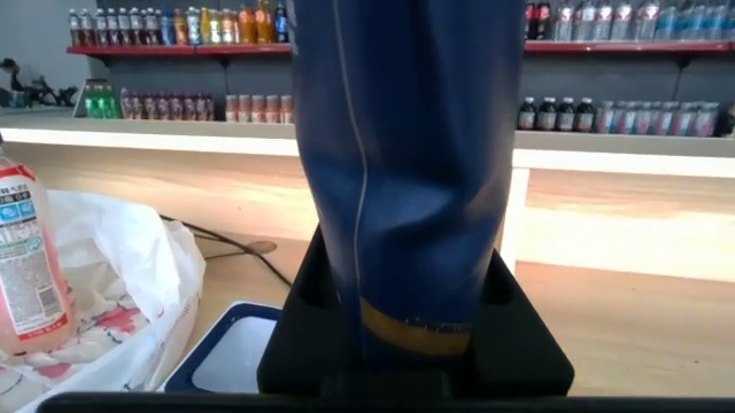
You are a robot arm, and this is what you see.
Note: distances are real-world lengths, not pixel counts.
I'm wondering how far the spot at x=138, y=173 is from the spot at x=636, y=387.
68.4 centimetres
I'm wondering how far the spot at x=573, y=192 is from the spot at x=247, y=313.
38.6 centimetres
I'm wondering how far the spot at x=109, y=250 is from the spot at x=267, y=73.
145.8 centimetres
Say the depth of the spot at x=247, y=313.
29.6 centimetres
